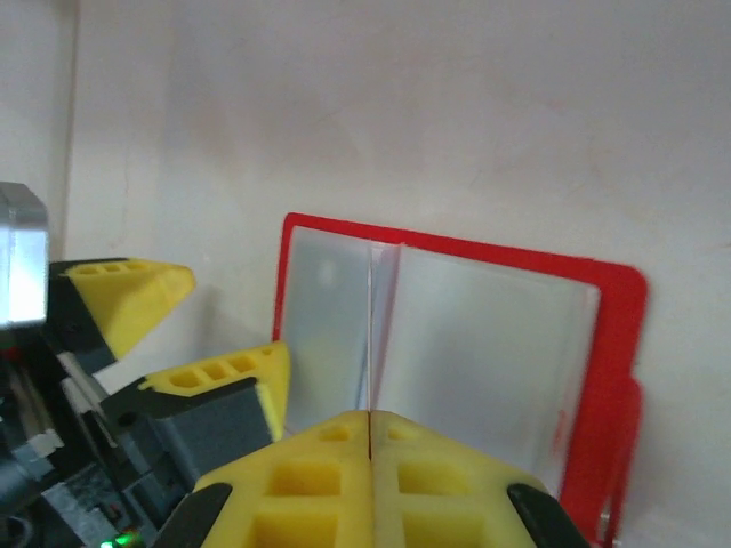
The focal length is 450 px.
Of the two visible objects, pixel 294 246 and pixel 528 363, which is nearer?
pixel 528 363

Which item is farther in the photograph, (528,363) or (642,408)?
(528,363)

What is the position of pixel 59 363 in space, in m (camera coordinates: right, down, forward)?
(-0.125, 0.037, 0.183)

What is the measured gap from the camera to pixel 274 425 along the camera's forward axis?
176 millimetres

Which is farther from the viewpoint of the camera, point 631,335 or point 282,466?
point 631,335

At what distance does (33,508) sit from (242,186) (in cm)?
17.7

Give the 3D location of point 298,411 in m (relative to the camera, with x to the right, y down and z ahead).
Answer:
(-0.032, 0.069, 0.224)

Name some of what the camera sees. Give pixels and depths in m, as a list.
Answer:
- card holder (479, 343): 0.155 m
- held card (372, 330): 0.189 m

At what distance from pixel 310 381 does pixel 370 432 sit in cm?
14.2

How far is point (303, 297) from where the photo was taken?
22.2cm

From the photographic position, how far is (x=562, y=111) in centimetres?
13.6

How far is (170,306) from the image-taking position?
26.2 cm

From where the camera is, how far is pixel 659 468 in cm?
11.8

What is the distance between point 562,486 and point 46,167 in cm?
65.5

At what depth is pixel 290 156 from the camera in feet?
0.75

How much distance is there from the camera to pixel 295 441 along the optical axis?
7.8 centimetres

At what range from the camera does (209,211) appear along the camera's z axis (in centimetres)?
29.0

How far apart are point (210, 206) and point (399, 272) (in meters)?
0.16
